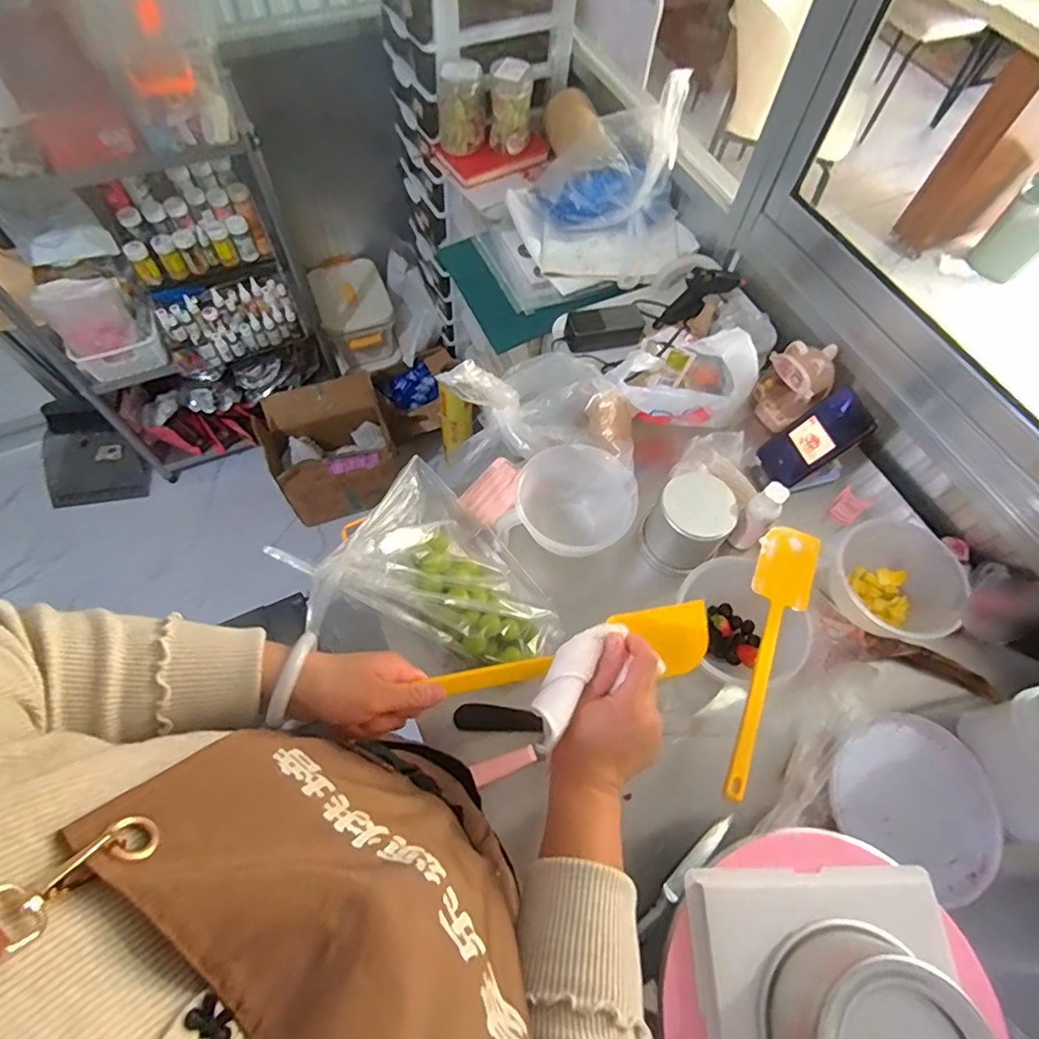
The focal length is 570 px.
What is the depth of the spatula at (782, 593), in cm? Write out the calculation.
Edge pixels: (794, 529), (733, 803)
True span: about 31.9 cm
Apparent span = sqrt((794 - 733)^2 + (803 - 529)^2) = 281 px
Depth = focal length * true span / apparent span = 570 * 31.9 / 281 = 64.7 cm
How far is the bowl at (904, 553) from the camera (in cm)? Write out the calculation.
Edge pixels: (819, 579), (968, 580)
True span: about 19.7 cm
Apparent span = sqrt((968 - 819)^2 + (580 - 579)^2) = 149 px
Depth = focal length * true span / apparent span = 570 * 19.7 / 149 = 75.4 cm
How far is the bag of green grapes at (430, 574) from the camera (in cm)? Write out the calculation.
Edge pixels: (415, 456), (537, 657)
True span: about 26.8 cm
Apparent span = sqrt((537 - 415)^2 + (657 - 456)^2) = 235 px
Depth = focal length * true span / apparent span = 570 * 26.8 / 235 = 65.0 cm
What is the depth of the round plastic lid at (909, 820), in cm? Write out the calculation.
Edge pixels: (840, 750), (999, 867)
True span: about 23.0 cm
Apparent span = sqrt((999 - 840)^2 + (867 - 750)^2) = 197 px
Depth = focal length * true span / apparent span = 570 * 23.0 / 197 = 66.5 cm
